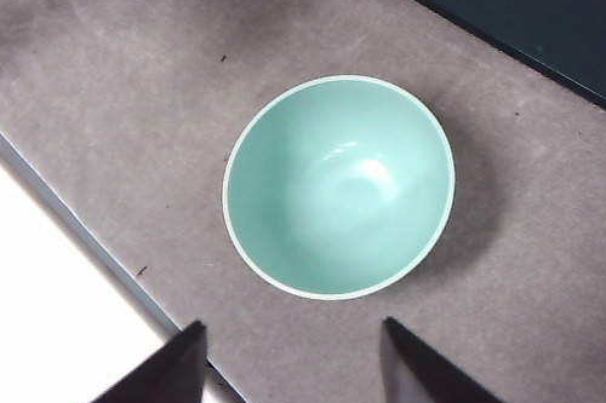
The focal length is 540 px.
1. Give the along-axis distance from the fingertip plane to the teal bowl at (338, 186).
~20.9 cm
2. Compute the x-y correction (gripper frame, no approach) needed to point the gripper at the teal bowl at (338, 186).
2.9 cm to the right, then 3.7 cm down
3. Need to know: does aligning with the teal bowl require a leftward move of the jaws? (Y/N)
N
